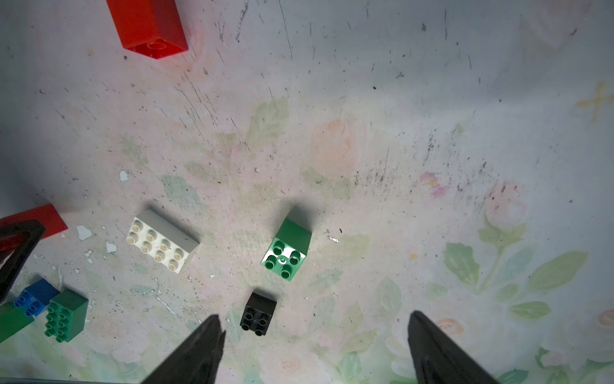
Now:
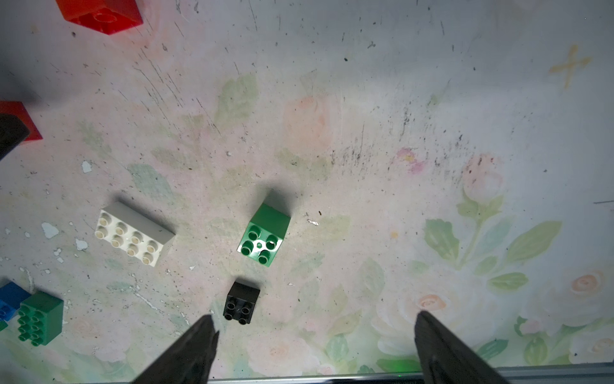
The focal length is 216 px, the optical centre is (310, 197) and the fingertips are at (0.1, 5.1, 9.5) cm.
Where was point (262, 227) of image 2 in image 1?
[286, 243]
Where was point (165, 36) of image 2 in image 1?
[207, 61]
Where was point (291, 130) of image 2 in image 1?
[318, 151]
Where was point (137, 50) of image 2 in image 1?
[181, 73]
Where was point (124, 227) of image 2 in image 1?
[154, 234]
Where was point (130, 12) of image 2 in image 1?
[178, 40]
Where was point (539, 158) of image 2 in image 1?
[564, 188]
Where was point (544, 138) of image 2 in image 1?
[569, 170]
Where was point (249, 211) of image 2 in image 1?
[272, 224]
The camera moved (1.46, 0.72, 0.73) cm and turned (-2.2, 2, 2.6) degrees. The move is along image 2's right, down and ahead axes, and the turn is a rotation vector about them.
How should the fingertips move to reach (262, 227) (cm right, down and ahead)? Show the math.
Same point in image 1: (286, 243)
Lens distortion: small
Corrected for the turn = (286, 243) rotated by (2.2, -2, -2.6) degrees = (280, 236)
Disparity in x = 280 − 262 = 18 px
Pixels from centre = 280 − 310 = -30 px
Depth = (focal length × move right − pixels from centre × move ahead) ÷ disparity = (216 × 1.46 − (-30) × 0.73) ÷ 18 = (315.36 − (-21.9)) ÷ 18 = 337.26 ÷ 18 = 18.7 cm
Right of the camera ≈ -4.2 cm
Down from the camera ≈ 2.4 cm
From the fingertips = (right, down, depth) − fingertips = (-4.2, 2.4, 18.7) − (0.1, 5.1, 9.5) = (-4.3, -2.7, 9.2) cm
Between the fingers? no
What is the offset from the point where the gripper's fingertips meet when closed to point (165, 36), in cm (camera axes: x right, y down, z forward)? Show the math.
Same point in image 1: (207, 61)
Lens distortion: small
Corrected for the turn = (207, 61) rotated by (2.2, -2, -2.6) degrees = (188, 52)
Disparity in x = 188 − 165 = 23 px
Pixels from centre = 188 − 310 = -122 px
Depth = (focal length × move right − pixels from centre × move ahead) ÷ disparity = (216 × 1.46 − (-122) × 0.73) ÷ 23 = (315.36 − (-89.06)) ÷ 23 = 404.42 ÷ 23 = 17.6 cm
Right of the camera ≈ -11.9 cm
Down from the camera ≈ -12.3 cm
From the fingertips = (right, down, depth) − fingertips = (-11.9, -12.3, 17.6) − (0.1, 5.1, 9.5) = (-12.0, -17.4, 8.1) cm
Between the fingers? no
